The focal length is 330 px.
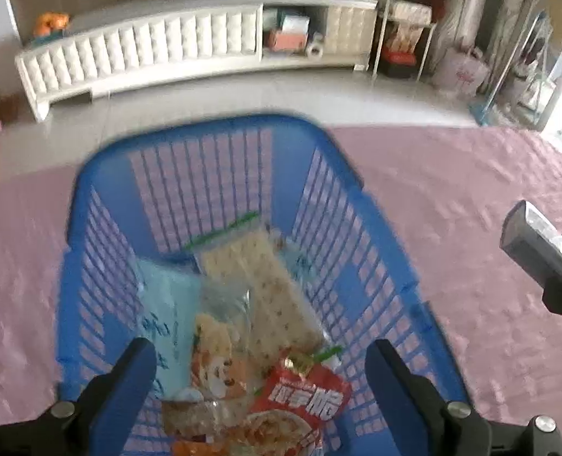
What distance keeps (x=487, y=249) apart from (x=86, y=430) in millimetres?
416

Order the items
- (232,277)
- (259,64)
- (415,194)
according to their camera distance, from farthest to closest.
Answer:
(259,64) > (415,194) > (232,277)

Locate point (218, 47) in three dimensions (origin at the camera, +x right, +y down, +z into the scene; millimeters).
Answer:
(-271, -829, 1337)

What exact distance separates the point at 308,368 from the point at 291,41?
61.13 inches

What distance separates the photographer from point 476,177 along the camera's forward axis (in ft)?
1.413

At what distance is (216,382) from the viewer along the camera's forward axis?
18.5 centimetres

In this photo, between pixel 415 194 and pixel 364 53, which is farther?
pixel 364 53

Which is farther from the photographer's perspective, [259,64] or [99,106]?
[259,64]

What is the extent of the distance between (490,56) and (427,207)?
5.923ft

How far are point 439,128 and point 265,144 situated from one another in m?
0.388

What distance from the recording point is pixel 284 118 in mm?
252

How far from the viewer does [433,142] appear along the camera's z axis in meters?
0.475

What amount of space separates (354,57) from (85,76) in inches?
51.95

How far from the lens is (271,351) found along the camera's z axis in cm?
22.1

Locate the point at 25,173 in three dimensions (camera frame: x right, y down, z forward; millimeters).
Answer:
(-1021, -245, 1036)

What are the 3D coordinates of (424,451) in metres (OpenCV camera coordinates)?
(0.035, 0.052, 0.060)

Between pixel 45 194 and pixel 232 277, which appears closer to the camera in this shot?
pixel 232 277

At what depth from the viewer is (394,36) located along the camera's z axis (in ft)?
4.649

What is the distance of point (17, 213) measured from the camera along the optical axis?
33.5 centimetres

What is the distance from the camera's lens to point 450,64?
147.0 centimetres

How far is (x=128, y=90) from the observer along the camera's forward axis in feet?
4.559

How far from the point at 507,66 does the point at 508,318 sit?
1847mm

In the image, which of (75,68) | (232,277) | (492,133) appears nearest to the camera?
(232,277)
